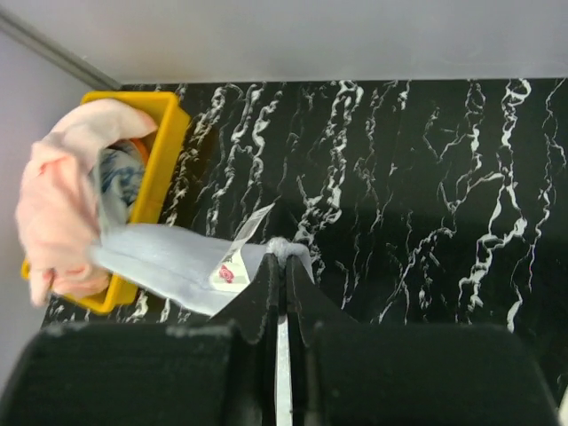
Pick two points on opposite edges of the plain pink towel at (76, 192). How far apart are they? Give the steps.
Physical size ≈ 37.0 cm
Edges: (42, 304), (105, 100)
Size in the image = sqrt((105 - 42)^2 + (304 - 100)^2) = 214 px
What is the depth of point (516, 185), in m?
0.395
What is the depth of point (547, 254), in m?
0.369
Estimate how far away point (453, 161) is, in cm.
42.9
